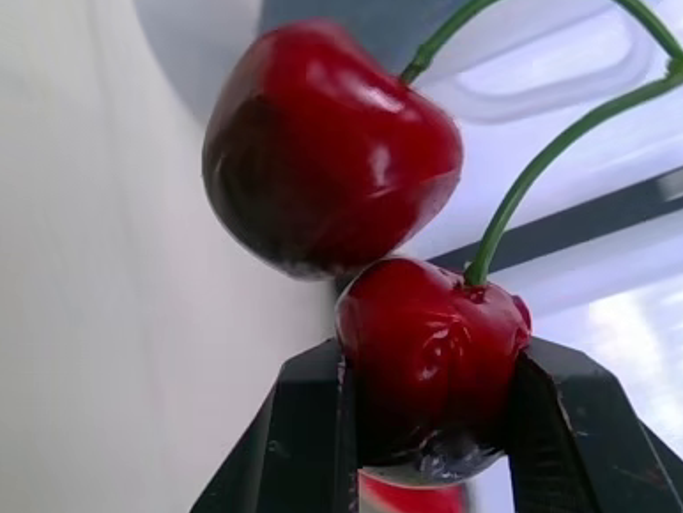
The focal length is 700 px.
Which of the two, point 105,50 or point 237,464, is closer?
point 237,464

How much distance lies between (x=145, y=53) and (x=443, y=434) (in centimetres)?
35.0

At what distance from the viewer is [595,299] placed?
0.723 metres

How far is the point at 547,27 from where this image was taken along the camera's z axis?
387mm

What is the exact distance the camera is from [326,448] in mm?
69

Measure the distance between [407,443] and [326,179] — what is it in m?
0.034

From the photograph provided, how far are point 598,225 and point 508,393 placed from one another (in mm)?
681

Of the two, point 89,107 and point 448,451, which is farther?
point 89,107

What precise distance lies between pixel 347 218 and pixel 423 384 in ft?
0.073

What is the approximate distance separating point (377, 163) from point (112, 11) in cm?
33.5

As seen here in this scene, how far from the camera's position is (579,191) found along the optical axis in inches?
29.54

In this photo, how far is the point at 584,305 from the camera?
0.726 m

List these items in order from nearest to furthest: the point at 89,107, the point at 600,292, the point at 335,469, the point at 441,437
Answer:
the point at 335,469 < the point at 441,437 < the point at 89,107 < the point at 600,292

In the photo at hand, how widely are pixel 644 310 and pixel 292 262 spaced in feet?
2.254

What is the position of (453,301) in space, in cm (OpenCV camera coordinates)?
(1.4, 0.6, 8.8)

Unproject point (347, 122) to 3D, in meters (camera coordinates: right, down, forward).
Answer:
(0.001, -0.016, 0.082)

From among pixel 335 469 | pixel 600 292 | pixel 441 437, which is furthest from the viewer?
pixel 600 292

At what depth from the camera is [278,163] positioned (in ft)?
0.273

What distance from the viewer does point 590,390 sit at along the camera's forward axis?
0.246 ft

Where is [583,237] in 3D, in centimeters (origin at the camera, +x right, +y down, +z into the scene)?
(25.5, -2.0, 72.6)

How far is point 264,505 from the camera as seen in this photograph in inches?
2.45

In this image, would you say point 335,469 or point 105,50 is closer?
point 335,469

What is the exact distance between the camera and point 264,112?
3.24 inches
